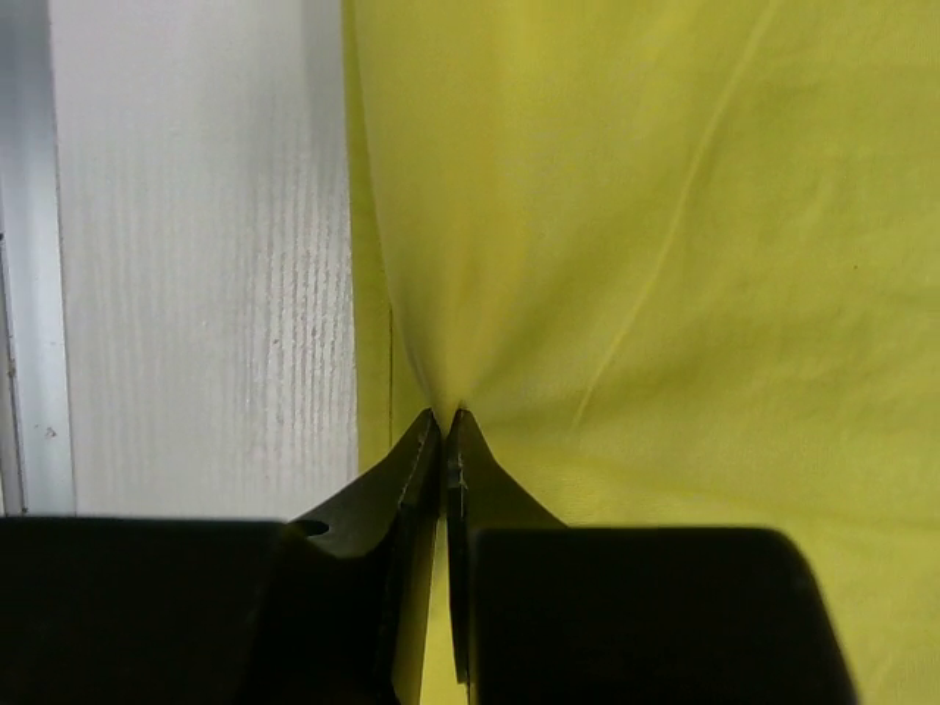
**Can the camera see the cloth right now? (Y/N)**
Y

